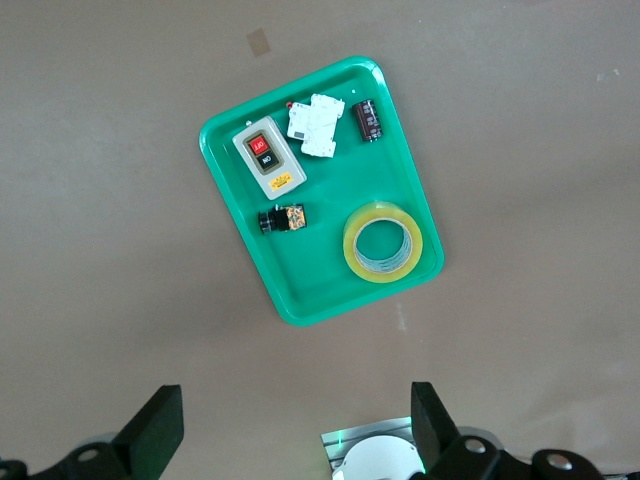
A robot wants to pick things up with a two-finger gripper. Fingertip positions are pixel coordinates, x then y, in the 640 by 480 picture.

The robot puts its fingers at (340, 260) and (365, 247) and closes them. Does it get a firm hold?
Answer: Yes

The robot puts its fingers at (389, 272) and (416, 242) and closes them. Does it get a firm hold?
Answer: No

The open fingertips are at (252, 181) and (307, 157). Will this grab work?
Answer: Yes

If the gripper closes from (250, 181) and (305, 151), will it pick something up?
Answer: Yes

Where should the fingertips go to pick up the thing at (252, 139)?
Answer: [[249, 177], [303, 149]]

